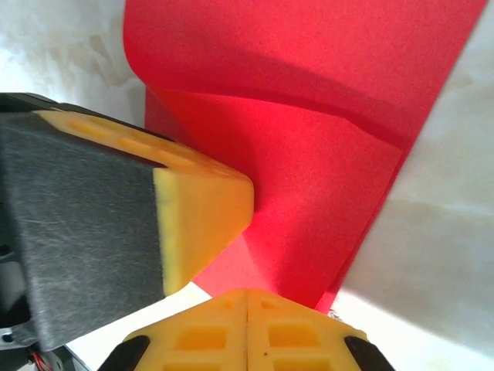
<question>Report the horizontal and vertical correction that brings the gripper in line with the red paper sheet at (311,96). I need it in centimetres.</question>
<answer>1.7 centimetres to the right; 5.9 centimetres up</answer>
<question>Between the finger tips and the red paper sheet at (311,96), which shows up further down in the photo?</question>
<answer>the finger tips</answer>
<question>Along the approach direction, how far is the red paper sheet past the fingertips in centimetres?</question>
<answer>around 1.8 centimetres</answer>
